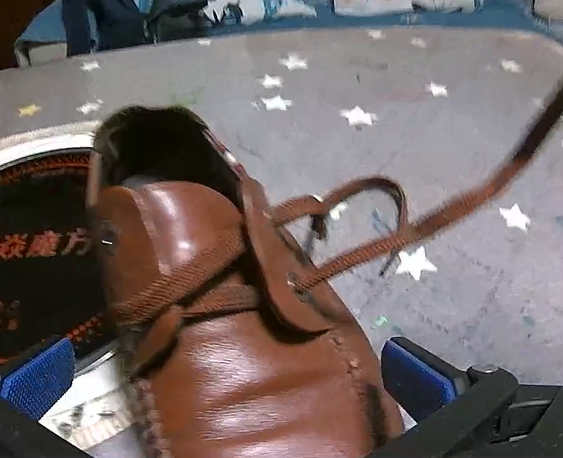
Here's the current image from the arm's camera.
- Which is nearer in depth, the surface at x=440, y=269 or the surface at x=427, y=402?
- the surface at x=427, y=402
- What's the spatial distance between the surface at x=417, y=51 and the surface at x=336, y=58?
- around 0.100 m
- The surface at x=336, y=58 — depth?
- around 0.482 m
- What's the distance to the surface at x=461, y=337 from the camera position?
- around 0.225 m
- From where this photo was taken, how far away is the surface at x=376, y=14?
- around 1.549 m
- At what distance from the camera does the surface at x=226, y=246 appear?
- around 0.155 m
